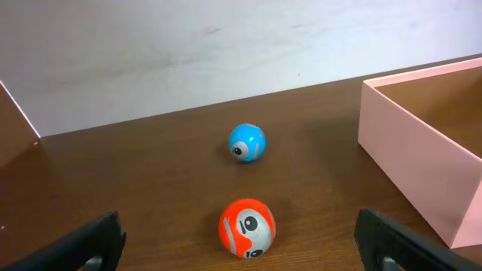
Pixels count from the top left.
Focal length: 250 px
required jaw opening for the blue ball at pixel [246, 138]: 5.8 cm
nearest pick (the orange ball at pixel [246, 220], the blue ball at pixel [246, 138]): the orange ball
the orange ball at pixel [246, 220] / the blue ball at pixel [246, 138] distance: 15.9 cm
